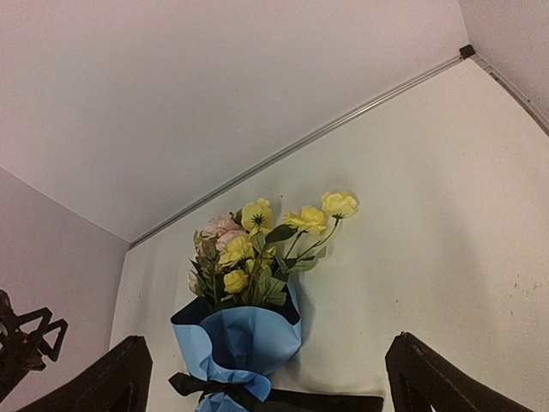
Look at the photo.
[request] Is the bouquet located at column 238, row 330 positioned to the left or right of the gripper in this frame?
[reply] Left.
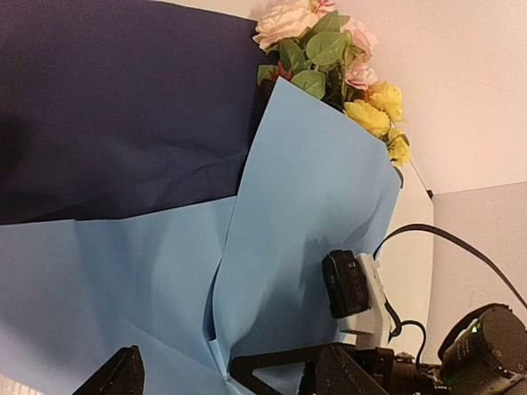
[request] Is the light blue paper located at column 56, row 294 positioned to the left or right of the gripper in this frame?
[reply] Left.
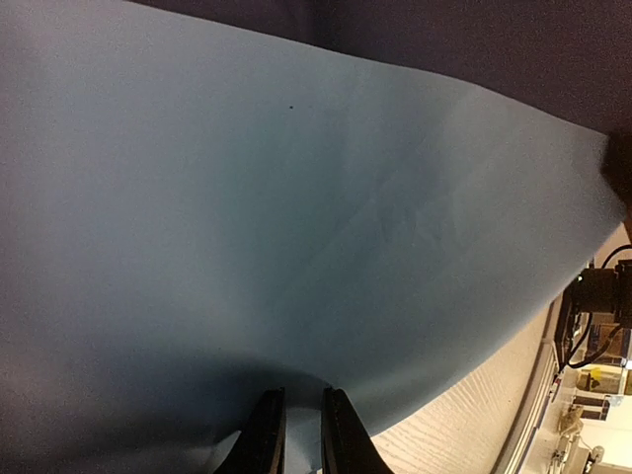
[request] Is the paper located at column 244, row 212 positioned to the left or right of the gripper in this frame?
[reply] Left.
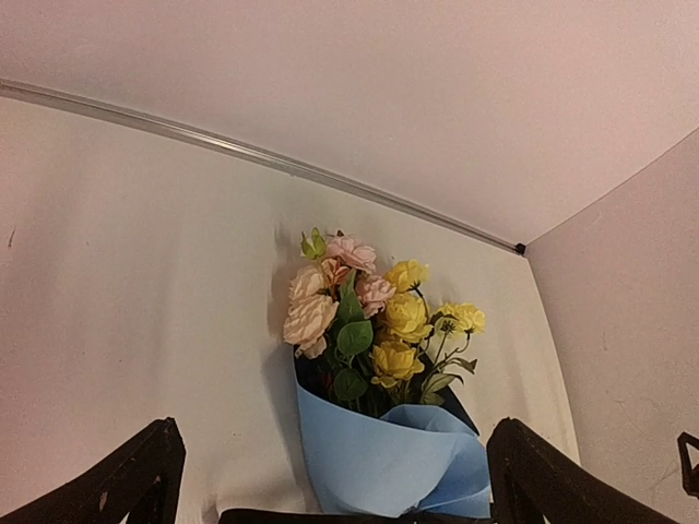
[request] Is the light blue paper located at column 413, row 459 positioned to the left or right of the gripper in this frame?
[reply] Right.
